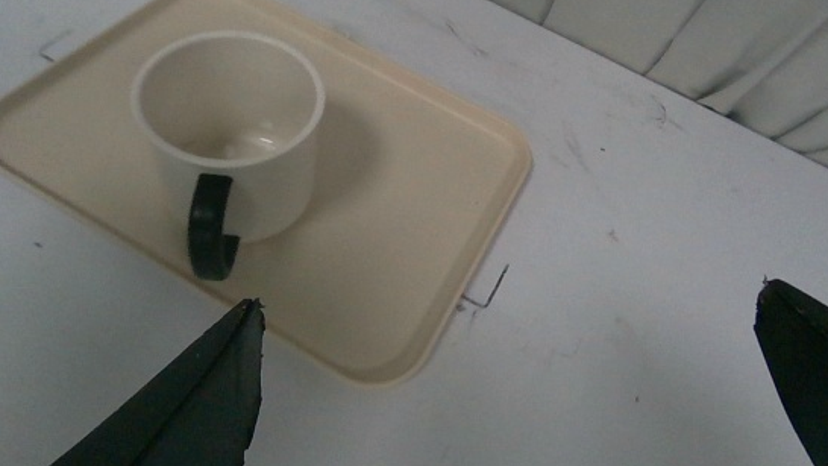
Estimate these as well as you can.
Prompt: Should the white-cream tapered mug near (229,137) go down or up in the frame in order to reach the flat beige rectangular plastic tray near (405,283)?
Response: down

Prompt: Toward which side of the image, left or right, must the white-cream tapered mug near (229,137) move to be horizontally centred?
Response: right

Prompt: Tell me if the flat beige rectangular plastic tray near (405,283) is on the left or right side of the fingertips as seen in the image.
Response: left

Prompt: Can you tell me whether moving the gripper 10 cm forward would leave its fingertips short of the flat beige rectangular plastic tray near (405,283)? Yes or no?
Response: Yes

